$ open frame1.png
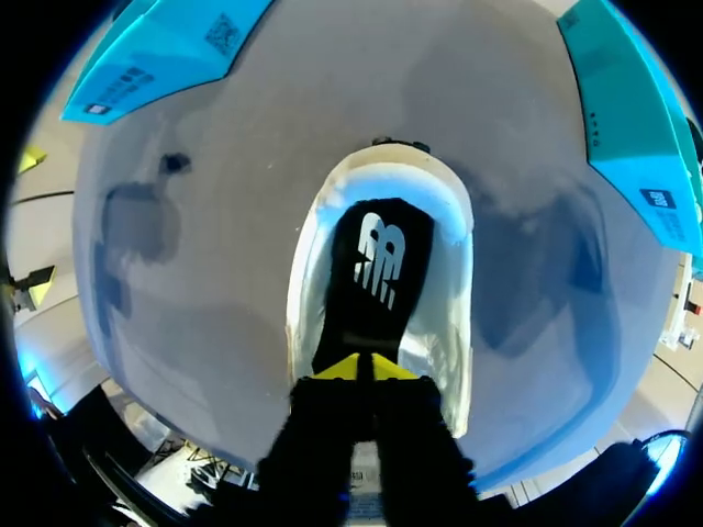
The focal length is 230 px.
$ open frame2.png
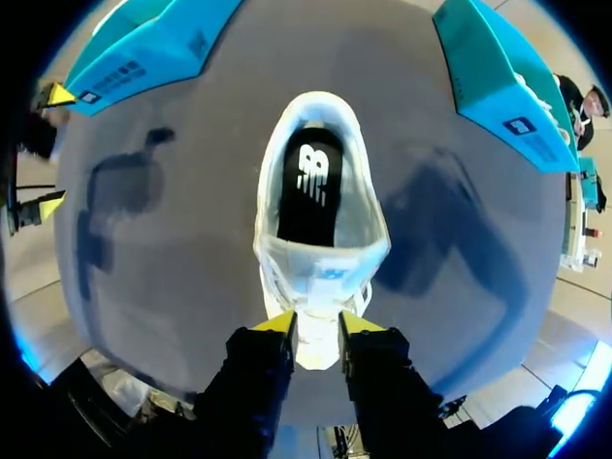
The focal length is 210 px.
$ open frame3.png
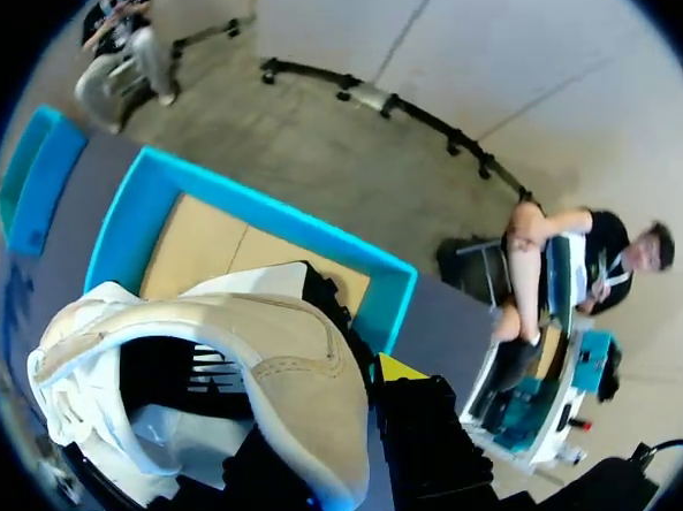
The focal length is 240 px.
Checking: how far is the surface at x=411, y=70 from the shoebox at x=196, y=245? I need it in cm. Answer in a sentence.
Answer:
I get 139.8 cm.
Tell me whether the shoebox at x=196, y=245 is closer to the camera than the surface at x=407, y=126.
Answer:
yes
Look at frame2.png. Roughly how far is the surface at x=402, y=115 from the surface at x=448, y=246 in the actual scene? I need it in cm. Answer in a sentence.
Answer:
I get 19.9 cm.
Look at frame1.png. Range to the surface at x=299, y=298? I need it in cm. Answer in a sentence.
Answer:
The depth is 10.4 cm.
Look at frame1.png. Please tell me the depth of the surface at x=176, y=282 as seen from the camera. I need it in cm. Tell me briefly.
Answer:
Close to 19.7 cm.
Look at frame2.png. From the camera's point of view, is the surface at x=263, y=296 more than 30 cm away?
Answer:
no
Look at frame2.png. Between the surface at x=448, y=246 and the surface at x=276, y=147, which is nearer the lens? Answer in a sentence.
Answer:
The surface at x=276, y=147 is nearer.
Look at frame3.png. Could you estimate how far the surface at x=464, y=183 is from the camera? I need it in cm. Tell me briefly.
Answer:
About 144.9 cm from the camera.
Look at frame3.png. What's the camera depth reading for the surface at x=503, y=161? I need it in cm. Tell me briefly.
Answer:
142.5 cm or so.
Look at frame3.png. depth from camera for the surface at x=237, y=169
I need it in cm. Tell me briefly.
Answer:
Estimated at 110.6 cm.
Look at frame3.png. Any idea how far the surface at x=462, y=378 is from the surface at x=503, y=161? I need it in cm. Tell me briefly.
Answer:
Looks like 169.9 cm.
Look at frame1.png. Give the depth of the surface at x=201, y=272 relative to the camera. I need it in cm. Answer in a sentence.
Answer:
Its depth is about 19.2 cm.
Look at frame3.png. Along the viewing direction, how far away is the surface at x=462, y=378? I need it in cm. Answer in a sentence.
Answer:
I'd estimate 41.4 cm.
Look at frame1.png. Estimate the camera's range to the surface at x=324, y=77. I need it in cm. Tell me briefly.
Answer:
Maybe 14.9 cm.
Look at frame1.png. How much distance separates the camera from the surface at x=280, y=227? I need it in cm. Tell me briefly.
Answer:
Approximately 18.0 cm.
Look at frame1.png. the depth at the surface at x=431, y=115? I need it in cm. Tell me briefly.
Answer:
Close to 15.5 cm.
